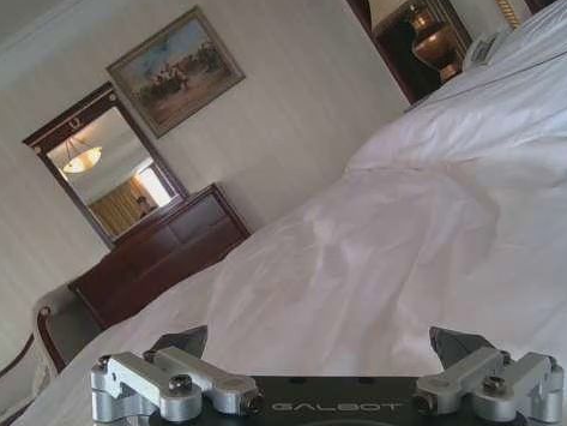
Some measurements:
How far into the scene is the spot at [324, 330], counting from the camera (metres)? -> 0.52 metres
Range to the spot at [194, 209] (metres)? -> 3.09 metres
camera to the spot at [535, 204] longer than camera to the spot at [60, 177]? Yes or no? -> No
Please tell me the depth of the spot at [35, 247] as seen from the camera. (Unit: metres) -> 3.47 metres
What's the distance between the spot at [502, 64] and the spot at [108, 192] (metres)? -> 3.04 metres
Determine whether the spot at [502, 64] is located at a distance greater than 2 metres from the camera. Yes or no? -> No
